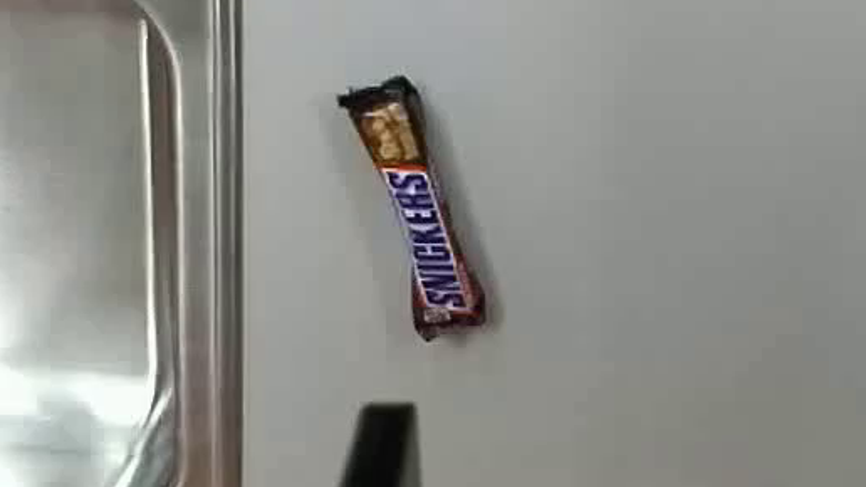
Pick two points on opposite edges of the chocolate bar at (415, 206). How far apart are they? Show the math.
Real size ≈ 12.5 cm
Edge pixels: (375, 86), (458, 331)
Size in the image = sqrt((458 - 375)^2 + (331 - 86)^2) = 259 px
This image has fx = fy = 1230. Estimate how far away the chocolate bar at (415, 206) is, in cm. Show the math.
Distance = focal length * real size / size in the image = 1230 * 12.5 / 259 = 59.4 cm
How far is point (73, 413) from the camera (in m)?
0.746
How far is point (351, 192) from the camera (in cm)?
60.1
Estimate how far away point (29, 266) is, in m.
0.720
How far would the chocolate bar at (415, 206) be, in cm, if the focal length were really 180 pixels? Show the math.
Distance = focal length * real size / size in the image = 180 * 12.5 / 259 = 8.7 cm
